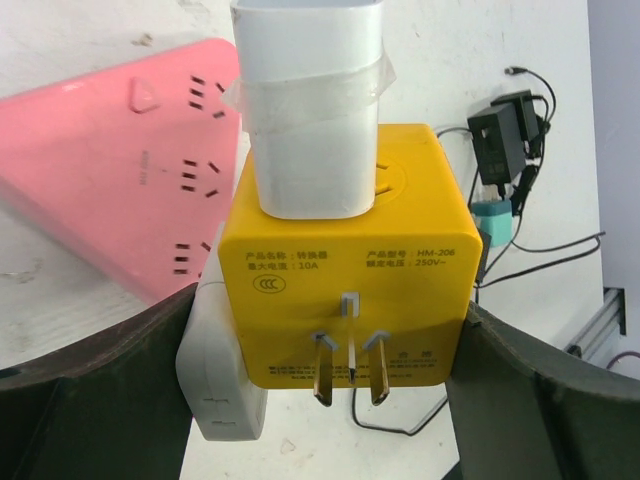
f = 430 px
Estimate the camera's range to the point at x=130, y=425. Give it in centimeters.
9.3
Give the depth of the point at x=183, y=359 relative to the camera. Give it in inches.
4.5
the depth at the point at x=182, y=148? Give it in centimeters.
21.5
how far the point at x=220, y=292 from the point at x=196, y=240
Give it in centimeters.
10.9
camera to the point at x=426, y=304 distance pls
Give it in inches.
4.1
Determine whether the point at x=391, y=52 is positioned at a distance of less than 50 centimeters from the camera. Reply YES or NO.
YES.
